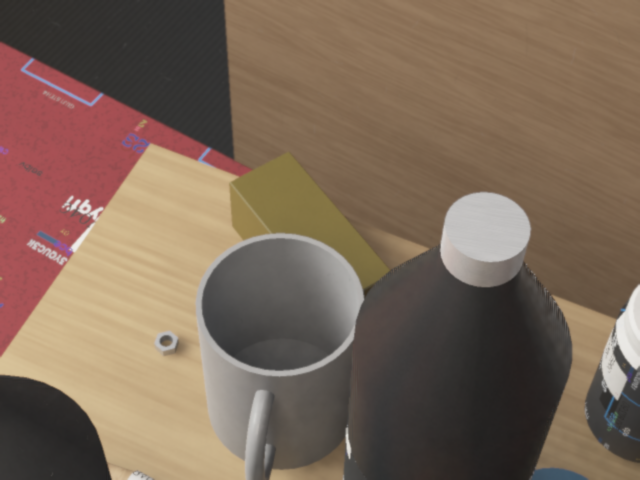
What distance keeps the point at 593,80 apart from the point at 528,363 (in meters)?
0.612

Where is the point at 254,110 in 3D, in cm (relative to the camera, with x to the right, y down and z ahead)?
(-7.0, -13.9, 134.2)

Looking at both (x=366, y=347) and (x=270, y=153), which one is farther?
(x=270, y=153)

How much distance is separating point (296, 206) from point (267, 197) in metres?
0.019

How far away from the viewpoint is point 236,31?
1258mm

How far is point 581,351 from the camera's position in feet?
2.525

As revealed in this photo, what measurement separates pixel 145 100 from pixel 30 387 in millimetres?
1570

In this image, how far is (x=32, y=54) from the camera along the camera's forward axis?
6.719 ft

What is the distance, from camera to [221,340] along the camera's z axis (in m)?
0.729

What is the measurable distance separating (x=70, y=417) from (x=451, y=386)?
142 millimetres

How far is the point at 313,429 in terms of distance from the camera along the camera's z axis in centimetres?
68.8

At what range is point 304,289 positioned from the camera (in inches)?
28.25

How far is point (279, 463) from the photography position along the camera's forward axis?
71.4 centimetres

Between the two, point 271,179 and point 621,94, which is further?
point 621,94

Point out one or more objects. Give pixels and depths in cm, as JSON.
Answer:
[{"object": "mug", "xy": [278, 329], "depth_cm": 75.8}]

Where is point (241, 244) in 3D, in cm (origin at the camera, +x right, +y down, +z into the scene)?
(-4.2, 0.2, 67.6)

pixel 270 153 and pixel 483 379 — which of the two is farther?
pixel 270 153

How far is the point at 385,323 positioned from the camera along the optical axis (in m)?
0.483
